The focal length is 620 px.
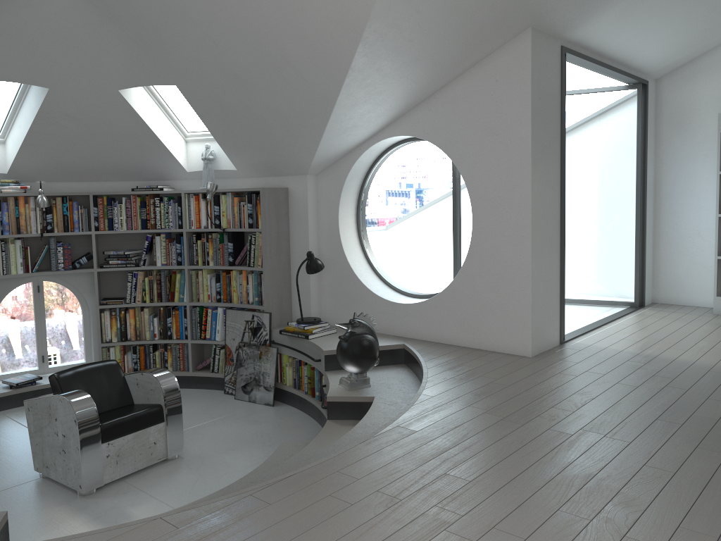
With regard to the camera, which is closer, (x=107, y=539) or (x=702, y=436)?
(x=107, y=539)

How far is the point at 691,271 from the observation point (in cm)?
673

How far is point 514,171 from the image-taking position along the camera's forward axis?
4.72 metres

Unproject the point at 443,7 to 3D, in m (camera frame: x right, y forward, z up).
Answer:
(0.52, 3.89, 1.52)

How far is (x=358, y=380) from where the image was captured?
182 inches

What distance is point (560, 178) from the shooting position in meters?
5.03

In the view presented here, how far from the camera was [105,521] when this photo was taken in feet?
12.5

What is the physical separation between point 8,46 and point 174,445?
3277mm

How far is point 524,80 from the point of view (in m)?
4.62

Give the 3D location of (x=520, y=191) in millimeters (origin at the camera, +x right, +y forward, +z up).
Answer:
(1207, 4701, 456)

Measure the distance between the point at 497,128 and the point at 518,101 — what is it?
0.84ft

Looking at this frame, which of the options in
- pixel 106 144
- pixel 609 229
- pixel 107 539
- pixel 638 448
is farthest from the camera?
pixel 609 229

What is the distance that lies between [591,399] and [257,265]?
3.44m

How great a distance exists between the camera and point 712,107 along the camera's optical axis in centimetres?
648

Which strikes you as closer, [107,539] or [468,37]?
[107,539]

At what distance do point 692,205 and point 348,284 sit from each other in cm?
382

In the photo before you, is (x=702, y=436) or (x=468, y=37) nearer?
(x=702, y=436)

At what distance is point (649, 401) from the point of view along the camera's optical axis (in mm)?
3675

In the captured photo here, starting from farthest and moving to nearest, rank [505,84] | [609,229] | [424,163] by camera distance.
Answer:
[424,163] → [609,229] → [505,84]

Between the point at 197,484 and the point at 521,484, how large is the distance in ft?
8.17

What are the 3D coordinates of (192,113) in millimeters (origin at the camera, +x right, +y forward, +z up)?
(-5240, 19474, 4326)

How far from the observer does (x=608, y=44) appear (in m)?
5.38

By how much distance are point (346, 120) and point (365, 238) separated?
17973 mm
